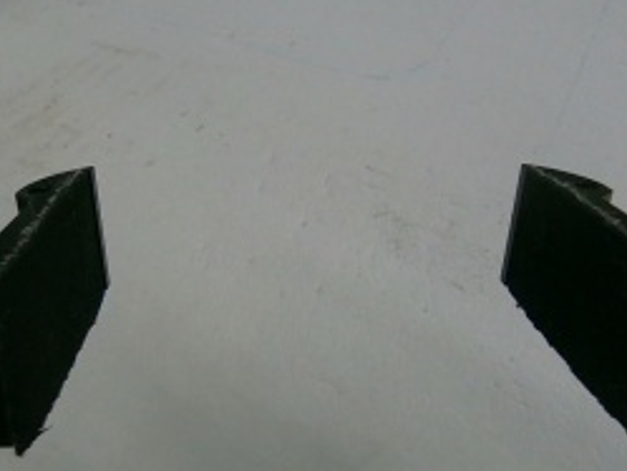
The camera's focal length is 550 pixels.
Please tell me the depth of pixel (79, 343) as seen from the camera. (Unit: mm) 95
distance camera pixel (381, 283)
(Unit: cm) 20.4
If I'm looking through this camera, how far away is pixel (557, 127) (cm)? 26.5
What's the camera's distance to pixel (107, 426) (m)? 0.166
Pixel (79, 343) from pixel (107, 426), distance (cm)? 8.4
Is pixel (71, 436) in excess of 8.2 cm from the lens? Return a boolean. true
